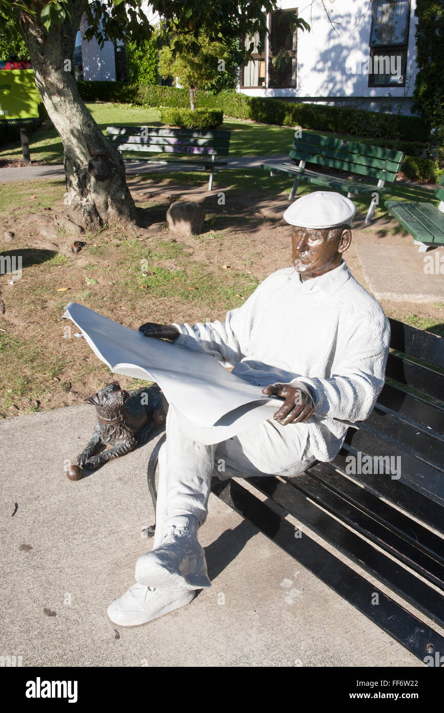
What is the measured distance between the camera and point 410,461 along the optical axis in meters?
2.18

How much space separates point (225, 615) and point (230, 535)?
475 millimetres

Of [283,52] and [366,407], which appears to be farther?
[283,52]

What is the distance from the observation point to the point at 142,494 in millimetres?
3010

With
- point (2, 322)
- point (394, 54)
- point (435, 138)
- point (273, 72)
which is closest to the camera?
point (2, 322)

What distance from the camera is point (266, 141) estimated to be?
15.6 metres

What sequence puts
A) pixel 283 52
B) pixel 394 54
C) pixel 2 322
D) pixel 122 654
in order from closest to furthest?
pixel 122 654
pixel 2 322
pixel 283 52
pixel 394 54

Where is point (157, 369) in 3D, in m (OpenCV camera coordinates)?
(-0.24, 0.05, 2.07)

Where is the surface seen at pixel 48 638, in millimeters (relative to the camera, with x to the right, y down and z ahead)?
(-672, 1093, 2178)

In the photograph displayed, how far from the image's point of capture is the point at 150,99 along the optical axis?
78.9ft

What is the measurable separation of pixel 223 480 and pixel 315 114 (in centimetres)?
1844

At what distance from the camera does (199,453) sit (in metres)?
2.19

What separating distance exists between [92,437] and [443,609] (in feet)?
7.21

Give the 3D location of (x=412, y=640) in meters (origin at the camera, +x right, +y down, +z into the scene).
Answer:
(0.62, 0.93, 1.83)

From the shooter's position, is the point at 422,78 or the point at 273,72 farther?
the point at 273,72

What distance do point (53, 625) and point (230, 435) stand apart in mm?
1122

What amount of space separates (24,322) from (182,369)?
3356 millimetres

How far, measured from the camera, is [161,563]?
75.0 inches

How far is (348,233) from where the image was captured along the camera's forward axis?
236cm

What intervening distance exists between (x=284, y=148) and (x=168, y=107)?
1113cm

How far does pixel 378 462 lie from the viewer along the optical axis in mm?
2285

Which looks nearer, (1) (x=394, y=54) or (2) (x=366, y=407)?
(2) (x=366, y=407)

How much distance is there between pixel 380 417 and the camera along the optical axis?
8.07ft
